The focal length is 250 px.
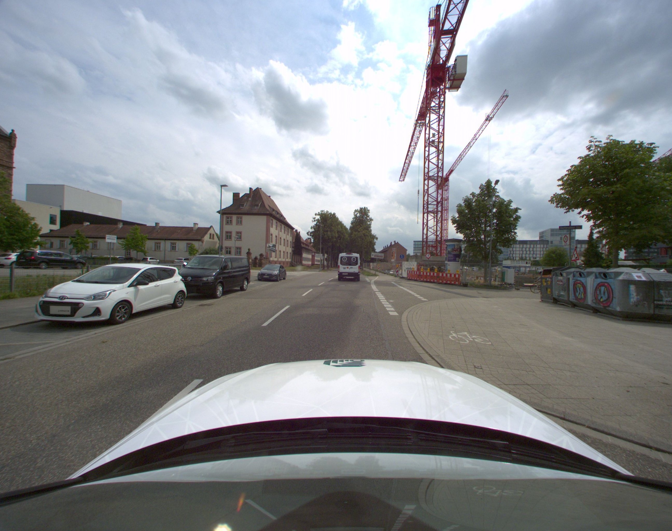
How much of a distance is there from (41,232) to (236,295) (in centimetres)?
4039

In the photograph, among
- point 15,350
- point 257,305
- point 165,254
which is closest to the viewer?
point 15,350

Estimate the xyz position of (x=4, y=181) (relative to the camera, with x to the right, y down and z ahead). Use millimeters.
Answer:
(-11658, -2811, 8711)

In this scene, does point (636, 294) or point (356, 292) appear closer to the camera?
point (636, 294)

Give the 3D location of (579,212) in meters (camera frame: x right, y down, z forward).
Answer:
(12.56, -2.69, 13.21)

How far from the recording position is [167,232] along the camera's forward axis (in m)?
57.1

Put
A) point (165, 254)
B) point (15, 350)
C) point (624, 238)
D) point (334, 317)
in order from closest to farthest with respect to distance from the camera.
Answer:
point (15, 350) < point (334, 317) < point (624, 238) < point (165, 254)

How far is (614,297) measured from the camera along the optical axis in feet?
25.7

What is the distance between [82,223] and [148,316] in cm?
7635

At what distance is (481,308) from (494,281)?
19904 millimetres

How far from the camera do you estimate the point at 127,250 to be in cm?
4939

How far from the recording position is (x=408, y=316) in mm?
7233

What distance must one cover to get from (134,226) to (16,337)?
190ft

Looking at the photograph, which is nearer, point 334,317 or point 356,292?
point 334,317

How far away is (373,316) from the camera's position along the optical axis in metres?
7.17

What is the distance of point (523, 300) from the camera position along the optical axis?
12721 millimetres

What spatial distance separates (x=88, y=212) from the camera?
3110 inches

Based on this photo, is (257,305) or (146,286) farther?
(257,305)

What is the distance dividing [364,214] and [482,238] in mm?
45865

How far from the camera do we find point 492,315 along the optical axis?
788 cm

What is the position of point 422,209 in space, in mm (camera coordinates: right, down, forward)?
(11319, -7351, 34601)

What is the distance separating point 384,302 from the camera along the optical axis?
989 centimetres

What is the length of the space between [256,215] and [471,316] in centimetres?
5278
